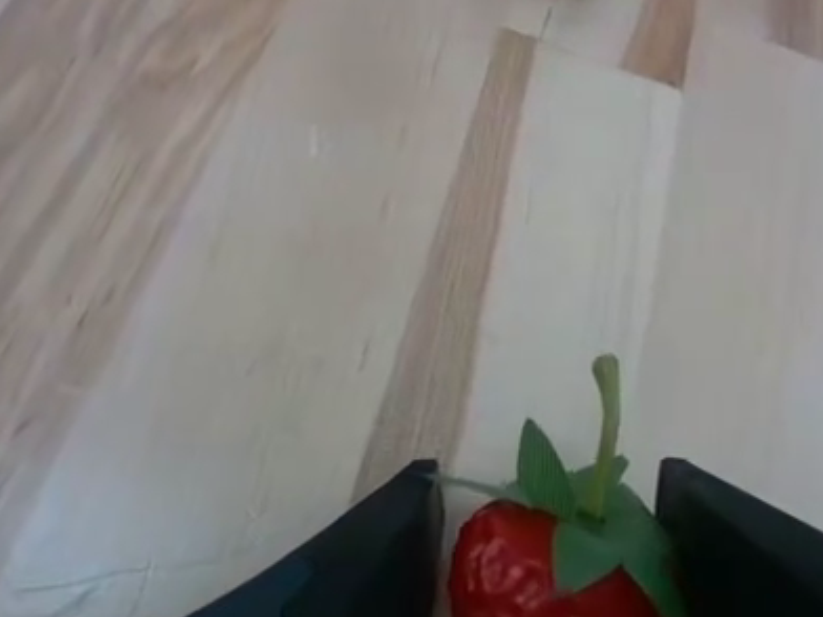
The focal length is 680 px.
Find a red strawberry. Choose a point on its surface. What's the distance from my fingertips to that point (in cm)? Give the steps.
Where the fingertips would meet: pixel (542, 493), depth ≈ 11.0 cm
Red strawberry: pixel (555, 607), depth ≈ 8.9 cm
Ahead = object depth − fingertip depth = 8.9 − 11.0 = -2.1 cm
Right of the fingertips ≈ 0.0 cm
Down from the fingertips ≈ 1.1 cm
Total distance = √(ahead² + right² + down²) = √((-2.1)² + 0.0² + 1.1²) = 2.4 cm
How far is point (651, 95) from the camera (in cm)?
14.3
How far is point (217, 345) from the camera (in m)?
0.109
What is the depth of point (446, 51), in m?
0.137
